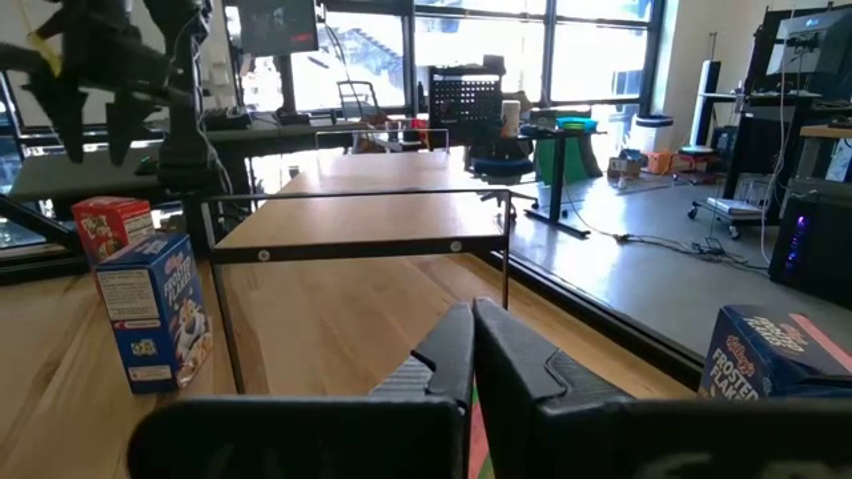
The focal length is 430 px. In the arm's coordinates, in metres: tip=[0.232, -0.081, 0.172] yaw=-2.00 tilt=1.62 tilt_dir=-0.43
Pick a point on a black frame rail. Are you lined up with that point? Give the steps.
Black frame rail: pixel (450, 245)
Going straight down, the gripper lands: below the picture
Gap right in the picture ≈ -0.001 m
Gap up in the picture ≈ 0.179 m
Picture right, in the arm's axes = (cos(yaw), sin(yaw)) = (cos(-2.00), sin(-2.00)) = (-0.416, -0.909)
Picture up, in the arm's axes = (-sin(yaw), cos(yaw)) = (0.909, -0.416)
Move = gap right × picture right + gap up × picture up = -0.001 × (-0.416, -0.909) + 0.179 × (0.909, -0.416) = (0.163, -0.074) m
Target = tip + move = (0.232, -0.081) + (0.163, -0.074) = (0.395, -0.155) m
Distance to move = √(0.163² + (-0.074)²) = 0.179 m
Lined up (within 0.02 m)? 0.179 ≥ 0.02, so no
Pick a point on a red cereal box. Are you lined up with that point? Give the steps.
Red cereal box: pixel (113, 218)
Going straight down, the gripper lands: below the picture
Gap right in the picture ≈ -0.316 m
Gap up in the picture ≈ 0.295 m
Picture right, in the arm's axes = (cos(yaw), sin(yaw)) = (cos(-2.00), sin(-2.00)) = (-0.416, -0.909)
Picture up, in the arm's axes = (-sin(yaw), cos(yaw)) = (0.909, -0.416)
Move = gap right × picture right + gap up × picture up = -0.316 × (-0.416, -0.909) + 0.295 × (0.909, -0.416) = (0.400, 0.165) m
Target = tip + move = (0.232, -0.081) + (0.400, 0.165) = (0.632, 0.084) m
Distance to move = √(0.400² + 0.165²) = 0.433 m
Lined up (within 0.02 m)? 0.433 ≥ 0.02, so no
